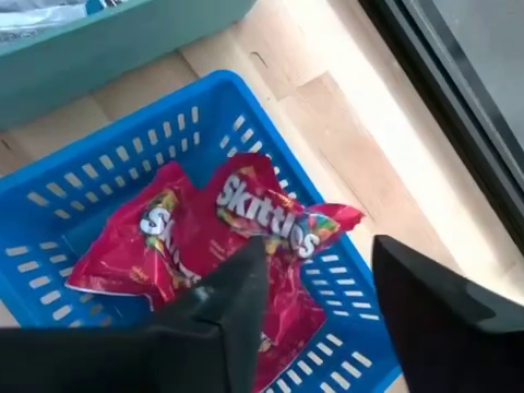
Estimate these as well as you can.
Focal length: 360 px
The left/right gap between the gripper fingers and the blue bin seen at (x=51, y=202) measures 10.9cm left.
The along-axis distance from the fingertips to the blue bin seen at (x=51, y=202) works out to 3.7cm.
